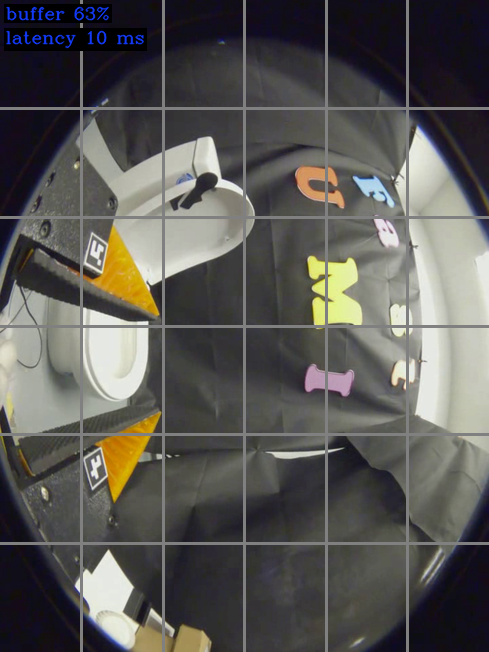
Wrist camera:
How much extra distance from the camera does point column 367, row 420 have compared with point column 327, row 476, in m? 0.319
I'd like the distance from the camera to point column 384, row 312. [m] 1.081
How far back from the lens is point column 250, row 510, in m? 0.550
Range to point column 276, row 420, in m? 1.050
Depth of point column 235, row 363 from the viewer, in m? 1.190
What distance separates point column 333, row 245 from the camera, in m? 1.133
